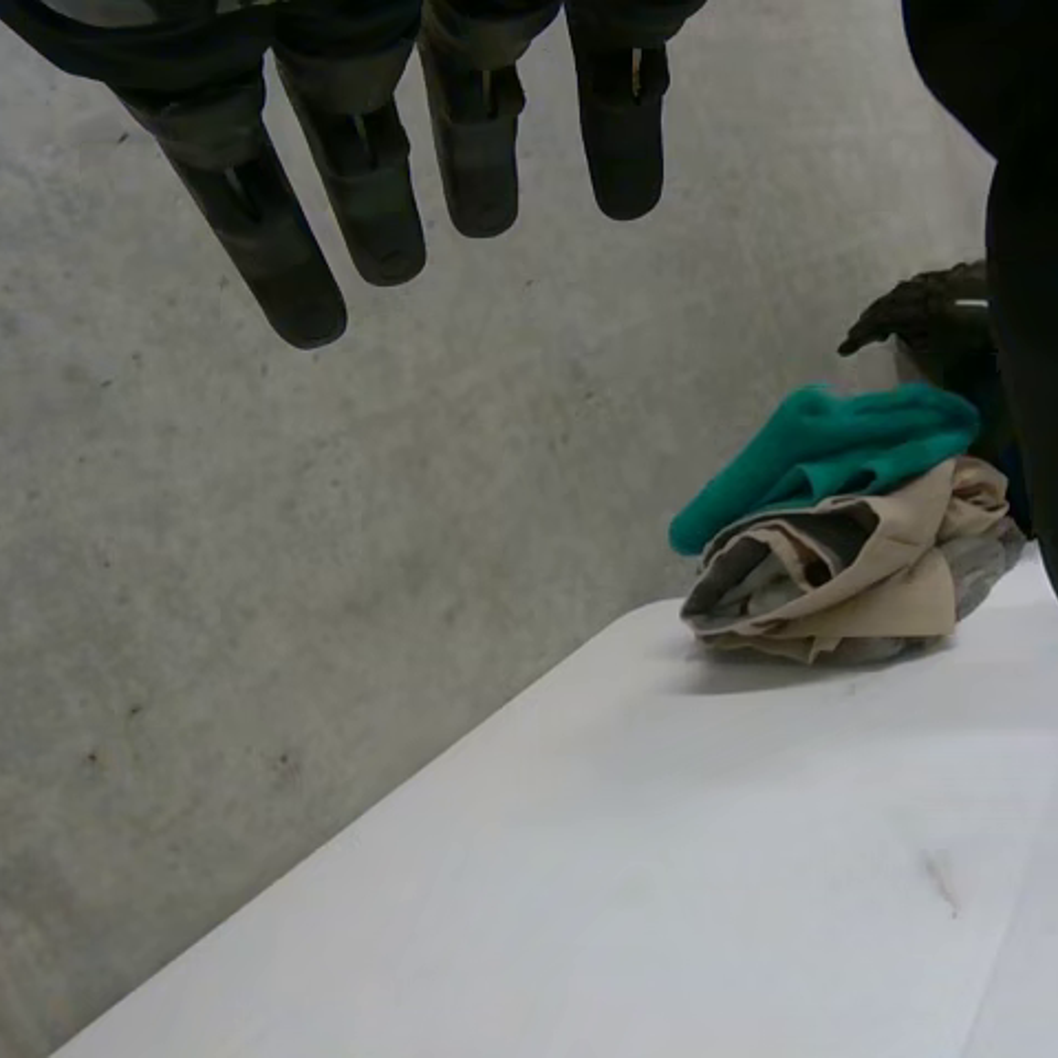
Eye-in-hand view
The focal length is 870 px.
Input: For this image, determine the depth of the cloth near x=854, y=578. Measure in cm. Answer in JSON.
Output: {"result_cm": 58.5}
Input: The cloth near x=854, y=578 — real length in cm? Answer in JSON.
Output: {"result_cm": 27.4}
